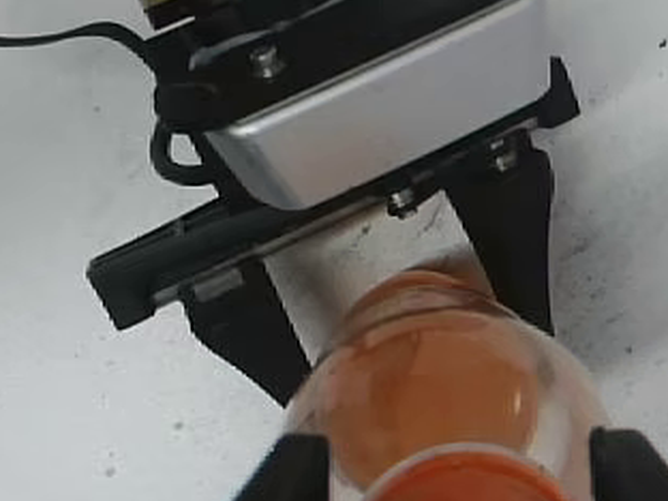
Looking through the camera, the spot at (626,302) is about 34 centimetres away.
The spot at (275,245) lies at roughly 29 centimetres from the camera.
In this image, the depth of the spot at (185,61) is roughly 26 centimetres.
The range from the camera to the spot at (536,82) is 20 centimetres.
